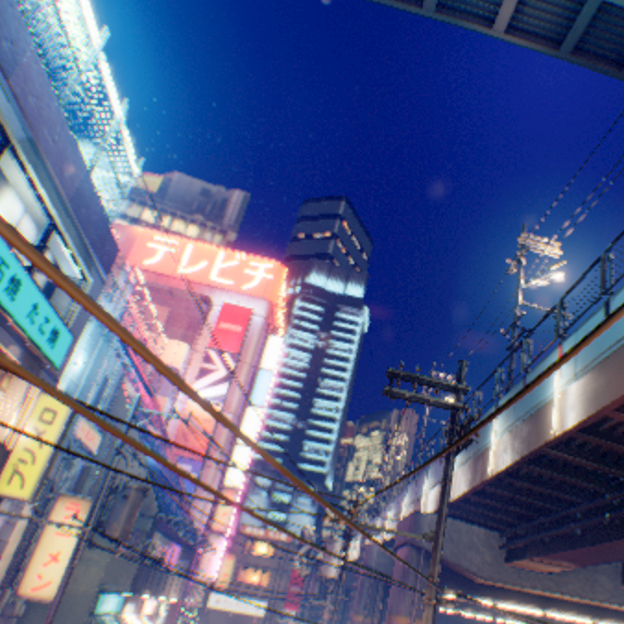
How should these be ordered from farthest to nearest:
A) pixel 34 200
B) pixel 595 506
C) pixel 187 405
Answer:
pixel 187 405 > pixel 595 506 > pixel 34 200

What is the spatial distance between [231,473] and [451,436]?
40123 mm

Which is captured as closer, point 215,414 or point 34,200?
point 215,414

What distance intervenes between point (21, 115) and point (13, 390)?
22.4 ft

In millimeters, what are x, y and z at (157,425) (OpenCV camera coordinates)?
(-9277, 7244, 39432)

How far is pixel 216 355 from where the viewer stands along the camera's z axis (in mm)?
51284

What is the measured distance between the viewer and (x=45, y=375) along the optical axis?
15754mm

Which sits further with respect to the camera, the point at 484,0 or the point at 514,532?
the point at 514,532

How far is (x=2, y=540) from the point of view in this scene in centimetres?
1895

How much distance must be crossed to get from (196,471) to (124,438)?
4600 cm

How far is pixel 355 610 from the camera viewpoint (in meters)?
36.6

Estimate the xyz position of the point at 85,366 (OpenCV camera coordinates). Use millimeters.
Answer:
(-7369, 1899, 21672)

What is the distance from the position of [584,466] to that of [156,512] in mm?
18029

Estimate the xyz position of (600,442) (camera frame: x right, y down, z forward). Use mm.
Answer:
(7030, 3191, 13277)

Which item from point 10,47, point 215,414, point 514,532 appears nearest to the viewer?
point 215,414

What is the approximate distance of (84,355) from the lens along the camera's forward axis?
21302 mm

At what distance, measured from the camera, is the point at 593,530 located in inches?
678

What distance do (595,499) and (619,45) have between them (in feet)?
53.8

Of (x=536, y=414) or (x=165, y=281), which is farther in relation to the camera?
(x=165, y=281)

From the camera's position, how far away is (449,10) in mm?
21601

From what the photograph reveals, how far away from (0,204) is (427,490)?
2101 centimetres

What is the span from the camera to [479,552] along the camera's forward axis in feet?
79.9

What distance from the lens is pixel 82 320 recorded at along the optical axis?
17.0 meters
